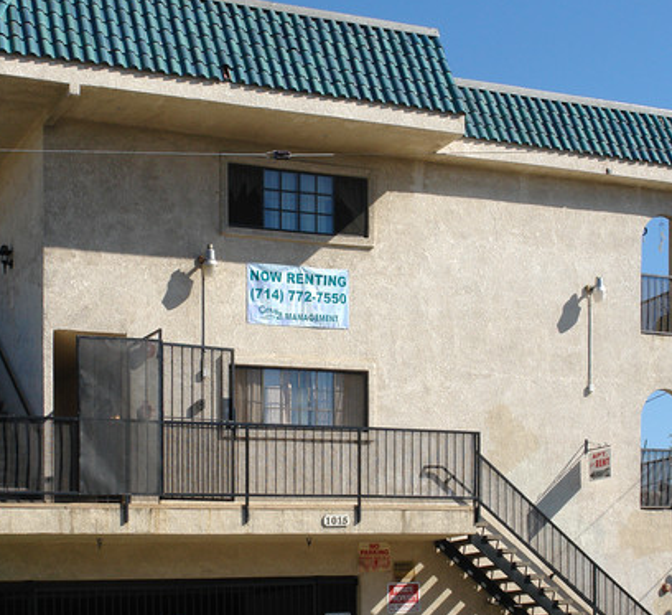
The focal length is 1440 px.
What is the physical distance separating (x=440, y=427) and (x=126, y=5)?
791cm

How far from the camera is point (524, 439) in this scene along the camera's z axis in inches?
899

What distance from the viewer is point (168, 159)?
798 inches

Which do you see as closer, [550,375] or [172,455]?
[172,455]

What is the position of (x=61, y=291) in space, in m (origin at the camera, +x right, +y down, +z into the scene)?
(-3.71, -0.23, 19.25)

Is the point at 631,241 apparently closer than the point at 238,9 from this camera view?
No

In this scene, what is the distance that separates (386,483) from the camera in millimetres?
20665

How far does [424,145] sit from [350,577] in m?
6.50

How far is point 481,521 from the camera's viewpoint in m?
20.5

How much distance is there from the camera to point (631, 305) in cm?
2401

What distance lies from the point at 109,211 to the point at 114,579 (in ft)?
16.5

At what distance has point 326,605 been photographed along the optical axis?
68.3 ft

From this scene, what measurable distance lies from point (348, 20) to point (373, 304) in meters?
4.24

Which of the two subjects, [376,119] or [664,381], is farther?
[664,381]

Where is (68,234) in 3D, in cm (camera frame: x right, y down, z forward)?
(-365, -99, 1939)

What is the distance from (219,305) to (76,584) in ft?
14.5

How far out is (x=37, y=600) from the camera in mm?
18798

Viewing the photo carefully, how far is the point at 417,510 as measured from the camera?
65.2 feet

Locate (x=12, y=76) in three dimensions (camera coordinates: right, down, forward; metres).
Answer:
(-4.05, -2.89, 17.78)

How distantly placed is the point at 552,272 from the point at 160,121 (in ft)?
23.6

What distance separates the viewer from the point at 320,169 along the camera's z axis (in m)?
21.6
